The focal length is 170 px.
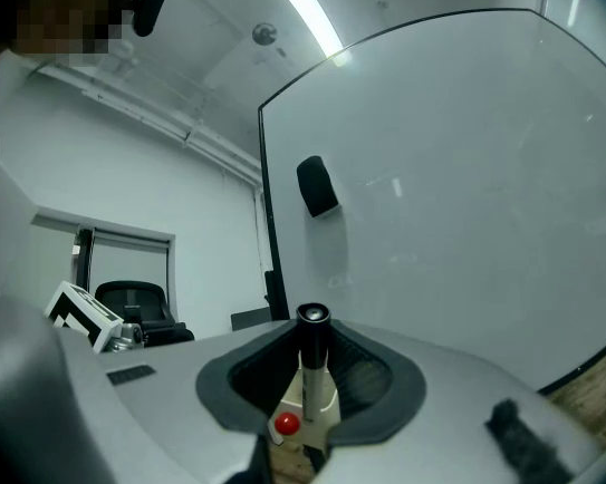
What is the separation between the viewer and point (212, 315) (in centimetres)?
148.0

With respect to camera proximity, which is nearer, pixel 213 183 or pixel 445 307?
pixel 445 307

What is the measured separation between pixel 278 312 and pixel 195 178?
210.9 cm

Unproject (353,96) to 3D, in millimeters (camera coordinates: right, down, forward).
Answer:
(105, -317, 287)

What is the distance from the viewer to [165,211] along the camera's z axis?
139.0cm

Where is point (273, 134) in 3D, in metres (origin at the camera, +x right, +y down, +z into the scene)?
(-0.083, -0.297, 0.417)

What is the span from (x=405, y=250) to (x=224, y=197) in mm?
2308

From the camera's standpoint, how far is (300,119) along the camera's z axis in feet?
1.199

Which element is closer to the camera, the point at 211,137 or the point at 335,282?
the point at 335,282

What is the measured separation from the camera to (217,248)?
1.796 meters

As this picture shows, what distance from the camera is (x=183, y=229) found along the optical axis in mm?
1510

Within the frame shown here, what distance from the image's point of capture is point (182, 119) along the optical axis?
4.206 feet

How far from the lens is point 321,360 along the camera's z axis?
0.096 m

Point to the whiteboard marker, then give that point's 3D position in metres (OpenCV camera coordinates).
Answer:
(311, 371), at (0.005, 0.089, 0.099)

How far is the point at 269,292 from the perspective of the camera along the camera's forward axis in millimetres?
333

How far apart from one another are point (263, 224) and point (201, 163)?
122.3 cm

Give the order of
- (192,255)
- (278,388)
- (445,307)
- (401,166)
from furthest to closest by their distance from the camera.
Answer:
1. (192,255)
2. (401,166)
3. (445,307)
4. (278,388)

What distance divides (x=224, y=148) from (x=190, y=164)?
46.5cm
